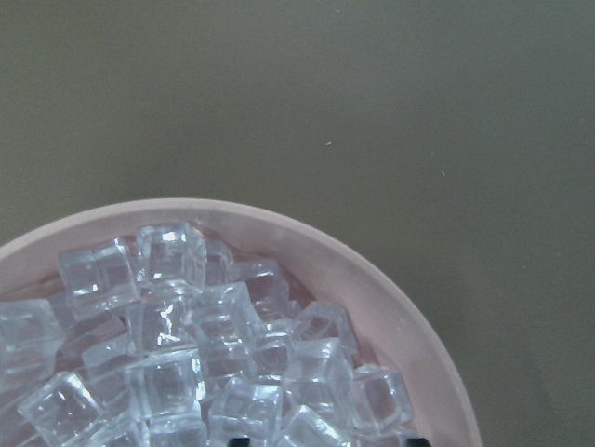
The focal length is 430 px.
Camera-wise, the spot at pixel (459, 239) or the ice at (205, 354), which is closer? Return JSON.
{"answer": "ice at (205, 354)"}

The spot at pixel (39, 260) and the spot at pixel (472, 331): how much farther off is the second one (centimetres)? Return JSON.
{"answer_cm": 10.2}

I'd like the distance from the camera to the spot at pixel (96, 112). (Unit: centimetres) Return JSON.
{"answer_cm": 23.5}

